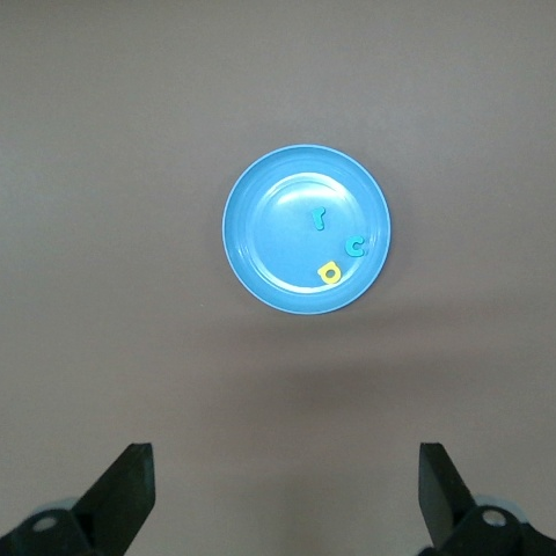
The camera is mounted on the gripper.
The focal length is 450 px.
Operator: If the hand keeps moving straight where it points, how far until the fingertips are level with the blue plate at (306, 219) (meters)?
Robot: 0.389 meters
